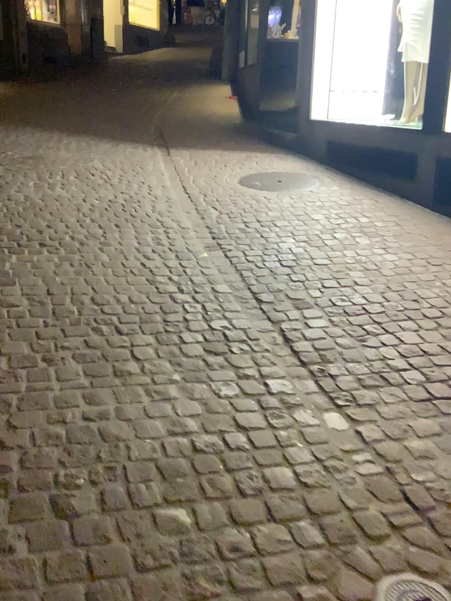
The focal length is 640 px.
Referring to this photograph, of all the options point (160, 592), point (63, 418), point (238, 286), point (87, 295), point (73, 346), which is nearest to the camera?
point (160, 592)

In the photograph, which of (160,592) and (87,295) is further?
(87,295)

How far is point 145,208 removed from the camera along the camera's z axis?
14.5 ft

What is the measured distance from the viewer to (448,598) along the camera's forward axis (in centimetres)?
163

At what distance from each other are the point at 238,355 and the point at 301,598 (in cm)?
119

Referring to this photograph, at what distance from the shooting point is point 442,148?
4.72 meters

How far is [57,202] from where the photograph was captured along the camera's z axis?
14.1 ft

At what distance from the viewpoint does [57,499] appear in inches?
69.6

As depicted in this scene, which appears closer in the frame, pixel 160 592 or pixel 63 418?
pixel 160 592

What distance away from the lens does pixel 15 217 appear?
12.8ft

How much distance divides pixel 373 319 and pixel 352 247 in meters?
0.97

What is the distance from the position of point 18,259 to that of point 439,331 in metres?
2.11

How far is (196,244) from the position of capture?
3.86 meters

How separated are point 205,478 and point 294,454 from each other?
326 mm

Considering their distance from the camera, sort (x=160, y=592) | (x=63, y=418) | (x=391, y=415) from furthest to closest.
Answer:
(x=391, y=415) > (x=63, y=418) > (x=160, y=592)

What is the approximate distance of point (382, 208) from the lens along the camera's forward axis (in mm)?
4709

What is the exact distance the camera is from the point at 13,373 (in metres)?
2.32

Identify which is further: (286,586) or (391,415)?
(391,415)

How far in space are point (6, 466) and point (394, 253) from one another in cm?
269

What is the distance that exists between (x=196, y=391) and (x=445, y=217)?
116 inches

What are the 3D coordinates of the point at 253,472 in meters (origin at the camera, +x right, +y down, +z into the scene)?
(0.08, 0.52, 1.98)

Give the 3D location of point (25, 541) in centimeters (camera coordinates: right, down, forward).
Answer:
(-50, 60, 163)

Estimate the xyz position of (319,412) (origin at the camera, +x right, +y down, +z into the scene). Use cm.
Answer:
(33, 40, 232)
